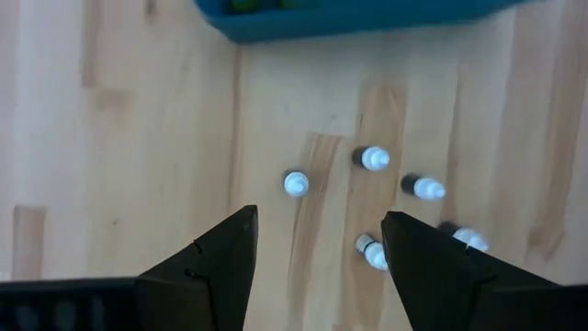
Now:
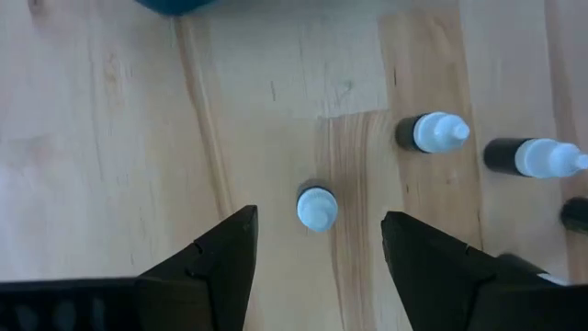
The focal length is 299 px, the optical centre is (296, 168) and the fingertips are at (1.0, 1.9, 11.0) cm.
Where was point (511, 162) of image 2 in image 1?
[412, 187]
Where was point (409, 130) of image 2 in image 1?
[360, 153]
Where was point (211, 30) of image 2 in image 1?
[256, 59]
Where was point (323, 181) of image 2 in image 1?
[303, 170]
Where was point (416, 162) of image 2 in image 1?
[360, 174]
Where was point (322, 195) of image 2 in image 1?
[302, 176]
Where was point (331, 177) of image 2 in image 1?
[308, 169]
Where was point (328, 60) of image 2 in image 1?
[325, 99]
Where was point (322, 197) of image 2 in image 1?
[302, 177]
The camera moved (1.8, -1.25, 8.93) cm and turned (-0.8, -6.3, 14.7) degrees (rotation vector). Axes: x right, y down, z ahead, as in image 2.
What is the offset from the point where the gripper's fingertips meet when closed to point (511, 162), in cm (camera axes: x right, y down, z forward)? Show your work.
Same point in image 1: (412, 187)
Lens distortion: small
Corrected for the turn = (412, 187) rotated by (0.8, 6.3, -14.7) degrees = (452, 148)
Shift in x = 452 − 511 = -59 px
Pixels from centre = 452 − 296 = 156 px
Depth = (focal length × move right − pixels from centre × move ahead) / shift = (299 × 1.8 − 156 × 8.93) / (-59) = (538.2 − 1393.08) / (-59) = -854.88 / (-59) = 14.5 cm
Right of the camera = (x − centre x) × depth / focal length = (511 − 296) × 14.5 / 299 = 10.4 cm
Down from the camera = (y − centre y) × depth / focal length = (162 − 168) × 14.5 / 299 = -0.3 cm
From the fingertips = (right, down, depth) − fingertips = (10.4, -0.3, 14.5) − (1.0, 1.9, 11.0) = (9.4, -2.2, 3.5) cm
If I closed now, would that point be between the fingertips? no
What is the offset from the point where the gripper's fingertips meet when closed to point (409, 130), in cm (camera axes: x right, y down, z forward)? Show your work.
Same point in image 1: (360, 153)
Lens distortion: small
Corrected for the turn = (360, 153) rotated by (0.8, 6.3, -14.7) degrees = (388, 128)
Shift in x = 388 − 409 = -21 px
Pixels from centre = 388 − 296 = 92 px
Depth = (focal length × move right − pixels from centre × move ahead) / shift = (299 × 1.8 − 92 × 8.93) / (-21) = (538.2 − 821.56) / (-21) = -283.36 / (-21) = 13.5 cm
Right of the camera = (x − centre x) × depth / focal length = (409 − 296) × 13.5 / 299 = 5.1 cm
Down from the camera = (y − centre y) × depth / focal length = (130 − 168) × 13.5 / 299 = -1.7 cm
From the fingertips = (right, down, depth) − fingertips = (5.1, -1.7, 13.5) − (1.0, 1.9, 11.0) = (4.1, -3.6, 2.5) cm
If I closed now, would that point be between the fingertips? no
